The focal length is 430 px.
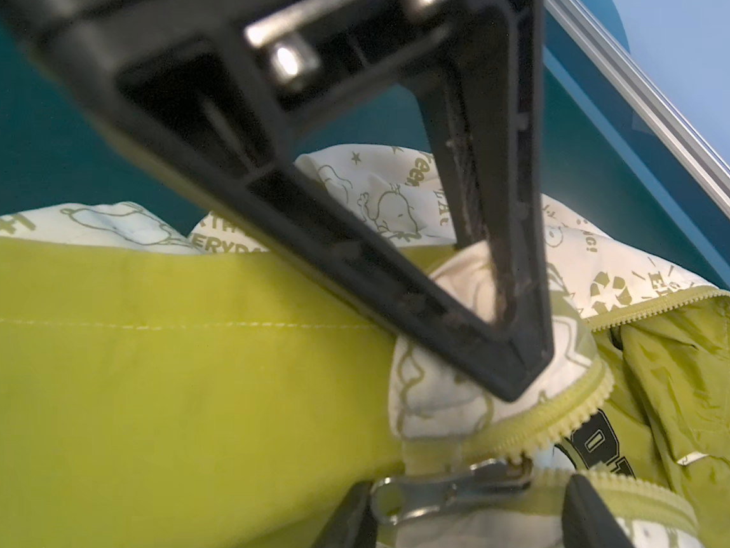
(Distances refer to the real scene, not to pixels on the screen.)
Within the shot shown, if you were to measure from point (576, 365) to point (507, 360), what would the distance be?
0.022 metres

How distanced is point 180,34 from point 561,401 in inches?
3.42

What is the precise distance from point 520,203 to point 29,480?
0.436 ft

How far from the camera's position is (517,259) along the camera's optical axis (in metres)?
0.079

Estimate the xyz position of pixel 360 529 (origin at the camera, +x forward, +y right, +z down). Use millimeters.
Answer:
(90, 0, 48)

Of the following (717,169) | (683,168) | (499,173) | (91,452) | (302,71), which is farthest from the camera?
(683,168)

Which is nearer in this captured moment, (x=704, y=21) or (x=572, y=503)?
(x=572, y=503)

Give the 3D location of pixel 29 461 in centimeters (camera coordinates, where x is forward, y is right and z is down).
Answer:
(12.7, -7.8, 4.2)

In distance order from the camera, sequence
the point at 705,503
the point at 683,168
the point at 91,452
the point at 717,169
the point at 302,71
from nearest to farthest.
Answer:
the point at 302,71 < the point at 91,452 < the point at 705,503 < the point at 717,169 < the point at 683,168

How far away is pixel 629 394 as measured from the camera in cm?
30.4

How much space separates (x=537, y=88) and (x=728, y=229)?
0.540m

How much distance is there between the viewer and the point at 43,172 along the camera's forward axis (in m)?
0.279

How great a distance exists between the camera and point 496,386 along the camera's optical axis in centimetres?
8.0

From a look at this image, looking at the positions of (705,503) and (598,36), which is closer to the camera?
(705,503)

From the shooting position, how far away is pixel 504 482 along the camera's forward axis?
3.48 inches

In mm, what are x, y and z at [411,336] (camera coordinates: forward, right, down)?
(72, 8, 10)

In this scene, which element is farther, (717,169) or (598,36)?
(598,36)

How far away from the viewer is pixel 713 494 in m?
0.249

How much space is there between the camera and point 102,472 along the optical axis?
12.6 centimetres

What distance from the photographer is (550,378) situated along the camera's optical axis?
8.7cm

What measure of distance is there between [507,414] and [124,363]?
0.097 metres

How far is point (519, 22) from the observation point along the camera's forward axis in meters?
0.063

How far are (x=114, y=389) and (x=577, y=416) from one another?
0.373 feet
